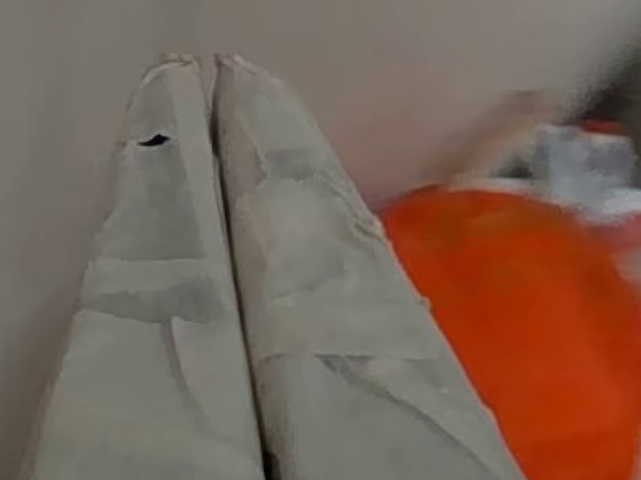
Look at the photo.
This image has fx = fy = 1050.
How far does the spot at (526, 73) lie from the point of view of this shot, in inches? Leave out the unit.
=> 32.2
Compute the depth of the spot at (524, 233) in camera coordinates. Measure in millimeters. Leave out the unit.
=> 621
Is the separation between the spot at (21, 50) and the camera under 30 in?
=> yep
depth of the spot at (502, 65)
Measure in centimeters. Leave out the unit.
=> 74.9
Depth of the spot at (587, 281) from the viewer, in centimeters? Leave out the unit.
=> 62.0
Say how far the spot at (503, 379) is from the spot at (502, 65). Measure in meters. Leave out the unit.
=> 0.270
